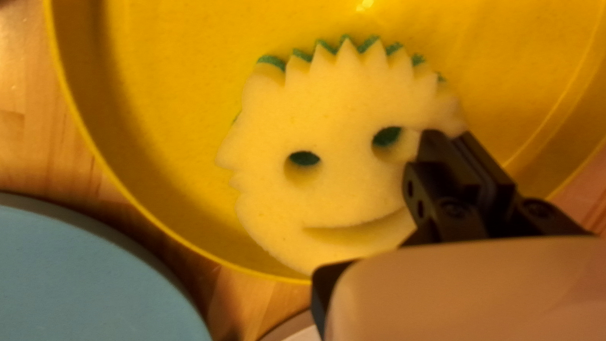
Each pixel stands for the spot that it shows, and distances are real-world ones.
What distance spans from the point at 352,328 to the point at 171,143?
5.62 inches

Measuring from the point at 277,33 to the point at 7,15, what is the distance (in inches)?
4.28

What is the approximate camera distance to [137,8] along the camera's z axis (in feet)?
0.509

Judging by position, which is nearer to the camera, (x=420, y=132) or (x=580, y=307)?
(x=580, y=307)

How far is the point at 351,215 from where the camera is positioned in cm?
16.8

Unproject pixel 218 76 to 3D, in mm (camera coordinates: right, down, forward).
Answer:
(-37, -42, 174)

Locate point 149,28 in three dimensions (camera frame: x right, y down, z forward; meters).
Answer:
(-0.063, -0.058, 0.160)

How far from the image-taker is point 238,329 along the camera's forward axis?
258mm

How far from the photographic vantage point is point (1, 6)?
0.493 feet

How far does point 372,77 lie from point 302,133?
33 mm

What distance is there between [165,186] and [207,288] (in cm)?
8.0

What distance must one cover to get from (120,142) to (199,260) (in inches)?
3.44

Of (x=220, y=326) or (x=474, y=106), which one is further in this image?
(x=220, y=326)

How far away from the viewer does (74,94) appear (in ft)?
0.483

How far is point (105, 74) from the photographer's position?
0.161 m

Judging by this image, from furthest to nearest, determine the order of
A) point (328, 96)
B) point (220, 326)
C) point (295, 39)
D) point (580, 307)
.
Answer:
1. point (220, 326)
2. point (295, 39)
3. point (328, 96)
4. point (580, 307)

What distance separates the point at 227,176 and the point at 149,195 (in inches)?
1.50

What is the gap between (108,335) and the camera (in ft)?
0.781

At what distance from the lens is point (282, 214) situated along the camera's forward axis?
168mm

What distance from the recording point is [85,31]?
148 millimetres

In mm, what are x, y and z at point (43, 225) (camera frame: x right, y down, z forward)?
(-132, 28, 195)

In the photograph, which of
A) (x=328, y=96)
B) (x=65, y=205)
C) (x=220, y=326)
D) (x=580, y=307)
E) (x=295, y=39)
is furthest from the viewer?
(x=220, y=326)

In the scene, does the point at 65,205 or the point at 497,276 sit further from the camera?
the point at 65,205
